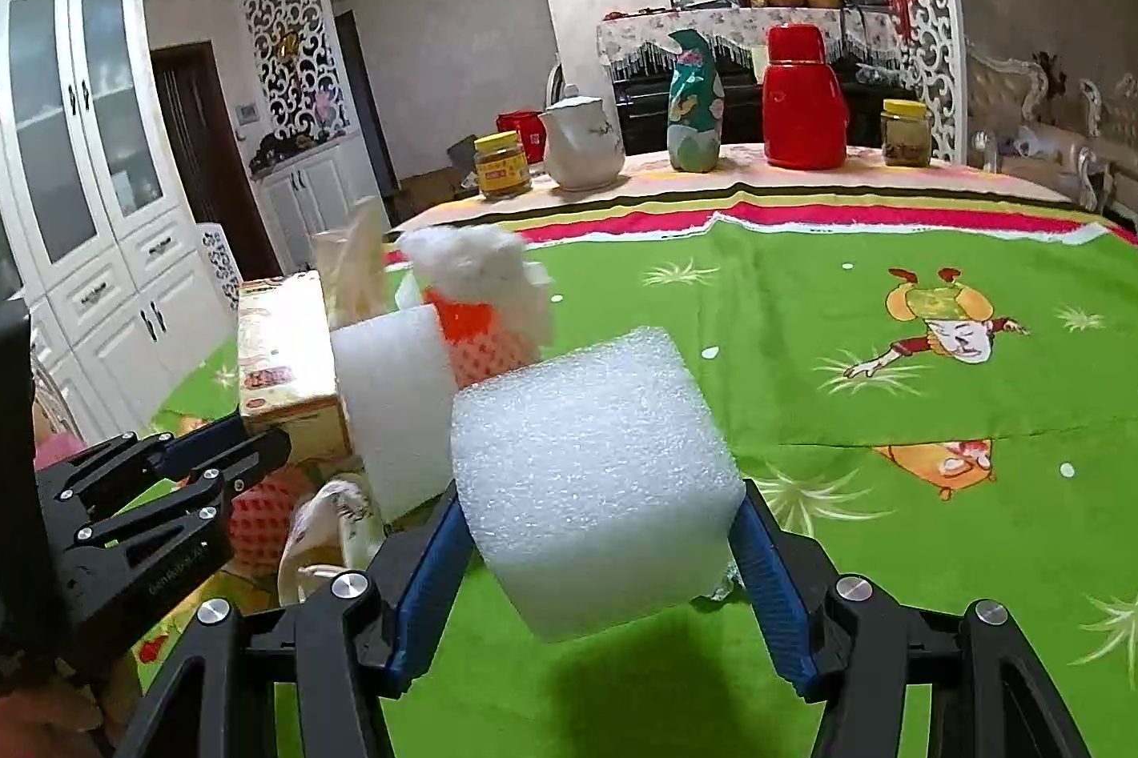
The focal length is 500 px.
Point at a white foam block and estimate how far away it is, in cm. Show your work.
Position in the image: (601, 488)
Edge pixels: (470, 530), (724, 443)
Apparent size = sqrt((724 - 470)**2 + (530 - 443)**2) = 268 px
Physical size ~ 5.8 cm
Depth = focal length * physical size / apparent size = 500 * 5.8 / 268 = 10.8 cm
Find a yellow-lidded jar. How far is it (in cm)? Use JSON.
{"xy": [908, 126], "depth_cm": 59.7}
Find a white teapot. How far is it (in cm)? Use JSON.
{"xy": [583, 145], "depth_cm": 67.3}
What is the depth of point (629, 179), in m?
0.736
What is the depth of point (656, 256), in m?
0.465
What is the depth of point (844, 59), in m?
1.915
